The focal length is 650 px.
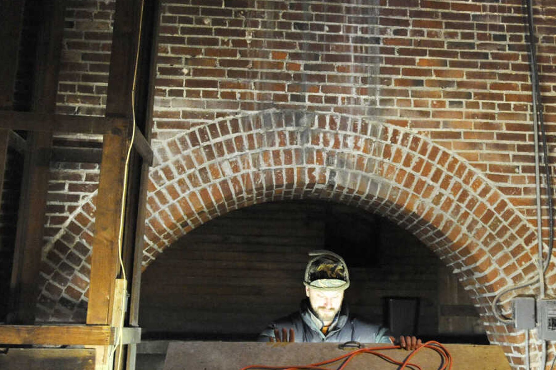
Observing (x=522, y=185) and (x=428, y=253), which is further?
(x=428, y=253)

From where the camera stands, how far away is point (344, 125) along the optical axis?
451cm

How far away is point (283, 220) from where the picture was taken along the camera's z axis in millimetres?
8162

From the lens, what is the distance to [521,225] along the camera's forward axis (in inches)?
173

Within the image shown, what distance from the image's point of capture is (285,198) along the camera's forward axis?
465cm

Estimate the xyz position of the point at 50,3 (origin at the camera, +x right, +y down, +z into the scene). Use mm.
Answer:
(-1450, -1161, 4284)

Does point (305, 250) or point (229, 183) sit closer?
point (229, 183)

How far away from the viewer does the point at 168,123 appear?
176 inches

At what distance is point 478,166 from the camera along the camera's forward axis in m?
4.48

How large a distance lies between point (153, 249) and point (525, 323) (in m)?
2.55

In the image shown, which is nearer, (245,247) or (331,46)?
(331,46)

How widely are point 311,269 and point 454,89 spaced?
5.54 feet

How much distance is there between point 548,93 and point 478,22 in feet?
2.39

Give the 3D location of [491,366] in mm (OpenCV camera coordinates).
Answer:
(972, 824, 2881)

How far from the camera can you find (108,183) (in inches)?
140

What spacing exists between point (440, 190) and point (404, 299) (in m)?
3.41

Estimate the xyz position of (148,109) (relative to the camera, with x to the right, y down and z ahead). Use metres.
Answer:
(-0.85, -0.50, 4.40)

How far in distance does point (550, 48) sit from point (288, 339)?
2.82m

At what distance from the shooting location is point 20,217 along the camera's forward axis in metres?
4.09

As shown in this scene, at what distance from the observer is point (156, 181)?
4373 millimetres

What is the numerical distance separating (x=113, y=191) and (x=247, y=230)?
4623 mm
